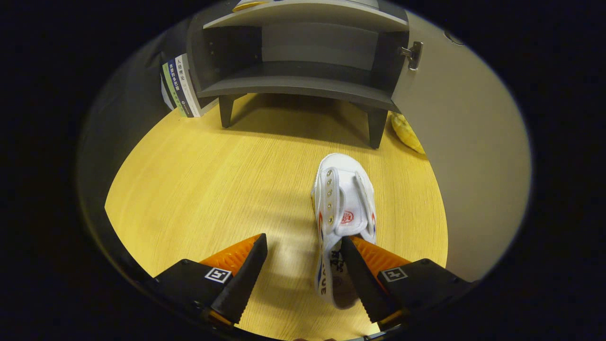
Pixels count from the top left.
[INFO] the point at column 275, row 79 observed depth: 20.5 centimeters
[INFO] camera-to-point at column 289, row 66 distance: 27.6 centimeters
[INFO] the point at column 252, row 246 → the point at column 275, row 79 length: 26.9 centimeters
[INFO] the point at column 411, row 135 camera distance: 26.2 centimeters
